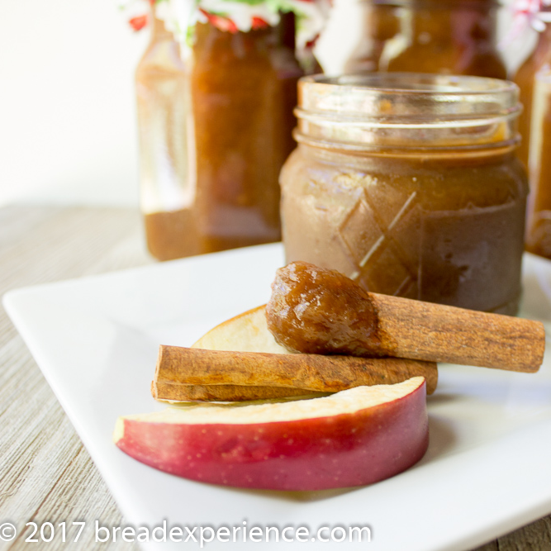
* **the apple slice at column 287, row 439 range from camera (mm):** 244
* **the cinnamon stick at column 284, row 371 range from camera (mm):** 273
* **point column 313, row 208 range from camera (mm):** 320
* **point column 211, row 298 range from camera (mm):** 356
* **point column 472, row 280 range from camera (mm):** 323
* **point column 187, row 59 range from camera (mm):** 381
* **the apple slice at column 287, row 439 to the cinnamon stick at column 284, row 371 straight line (mm):** 32
